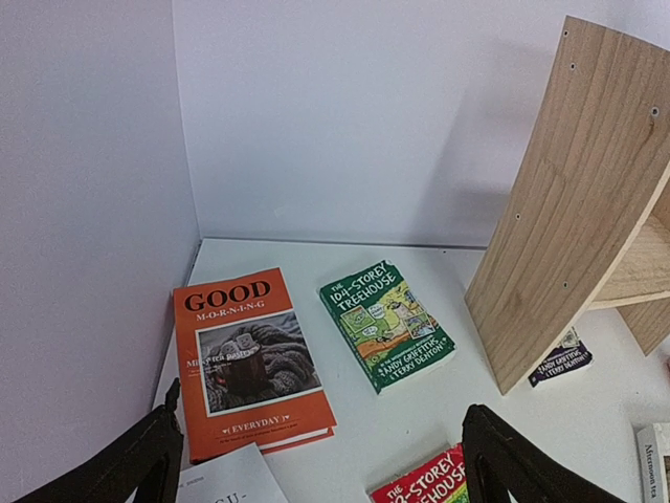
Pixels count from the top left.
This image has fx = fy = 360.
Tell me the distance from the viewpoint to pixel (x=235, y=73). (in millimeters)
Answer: around 494 mm
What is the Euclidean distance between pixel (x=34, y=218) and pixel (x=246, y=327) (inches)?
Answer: around 12.8 in
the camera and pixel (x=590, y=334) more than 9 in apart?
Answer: yes
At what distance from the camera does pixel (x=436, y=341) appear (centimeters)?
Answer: around 49.4 cm
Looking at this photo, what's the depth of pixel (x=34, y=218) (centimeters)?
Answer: around 20.8 cm
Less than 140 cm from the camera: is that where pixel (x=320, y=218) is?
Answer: yes
